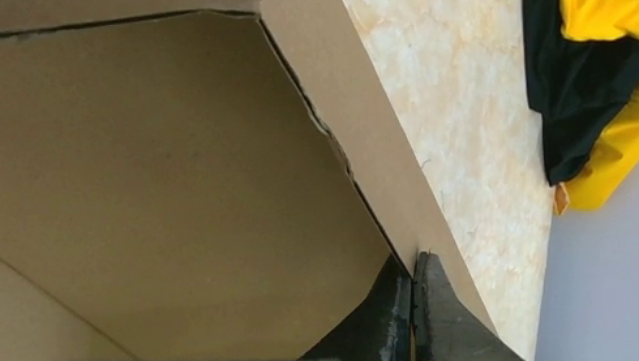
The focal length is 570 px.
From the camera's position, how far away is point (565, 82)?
697 mm

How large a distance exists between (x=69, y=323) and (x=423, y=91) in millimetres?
335

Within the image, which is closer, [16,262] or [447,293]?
[447,293]

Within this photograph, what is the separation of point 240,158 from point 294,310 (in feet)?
0.25

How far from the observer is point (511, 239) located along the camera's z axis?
2.306ft

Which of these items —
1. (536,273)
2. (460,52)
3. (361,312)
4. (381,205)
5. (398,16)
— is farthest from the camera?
(536,273)

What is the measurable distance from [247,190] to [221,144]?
0.02 metres

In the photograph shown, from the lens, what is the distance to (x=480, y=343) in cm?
8.3

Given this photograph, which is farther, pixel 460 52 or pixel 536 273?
pixel 536 273

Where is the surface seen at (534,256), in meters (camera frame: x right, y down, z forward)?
(0.311, 0.110, 0.780)

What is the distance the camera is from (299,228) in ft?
0.62

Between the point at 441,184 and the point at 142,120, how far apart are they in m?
0.40

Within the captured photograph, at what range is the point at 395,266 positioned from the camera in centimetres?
12.9

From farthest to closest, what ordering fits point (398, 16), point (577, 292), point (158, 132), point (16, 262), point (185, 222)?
point (577, 292)
point (398, 16)
point (16, 262)
point (185, 222)
point (158, 132)

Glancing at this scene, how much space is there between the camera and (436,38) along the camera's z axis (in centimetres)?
50.9

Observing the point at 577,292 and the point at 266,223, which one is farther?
the point at 577,292

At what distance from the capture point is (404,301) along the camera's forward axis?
0.11 meters

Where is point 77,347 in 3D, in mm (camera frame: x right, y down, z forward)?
(-109, 77, 278)

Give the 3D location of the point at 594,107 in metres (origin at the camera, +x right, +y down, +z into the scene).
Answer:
(0.376, -0.101, 0.725)

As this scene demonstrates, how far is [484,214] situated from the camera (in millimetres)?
625

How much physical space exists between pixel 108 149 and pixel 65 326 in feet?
0.41

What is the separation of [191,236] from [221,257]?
13mm

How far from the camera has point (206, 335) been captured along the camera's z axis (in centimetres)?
25.7
